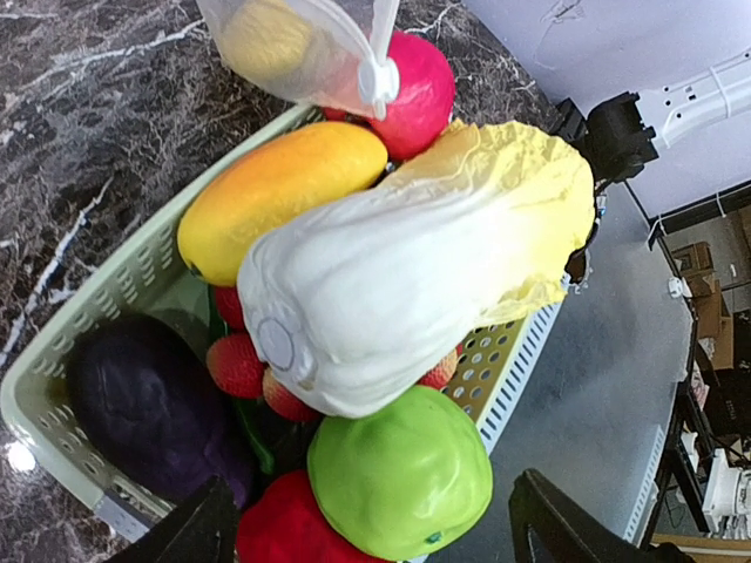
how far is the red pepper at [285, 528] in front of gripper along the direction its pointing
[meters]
approximately 0.037 meters
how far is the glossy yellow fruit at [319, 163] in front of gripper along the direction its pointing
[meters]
approximately 0.125 meters
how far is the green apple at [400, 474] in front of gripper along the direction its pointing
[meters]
approximately 0.030 meters
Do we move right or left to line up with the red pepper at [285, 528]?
left
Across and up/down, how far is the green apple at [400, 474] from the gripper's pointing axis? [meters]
0.010 meters right, 0.028 meters down
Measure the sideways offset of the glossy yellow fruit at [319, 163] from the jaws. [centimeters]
2.4 centimeters left
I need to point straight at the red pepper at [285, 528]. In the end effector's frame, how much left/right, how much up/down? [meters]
0.039 meters left, 0.080 meters down
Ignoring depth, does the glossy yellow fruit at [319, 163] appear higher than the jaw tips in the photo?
yes
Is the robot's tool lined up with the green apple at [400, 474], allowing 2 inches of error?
yes
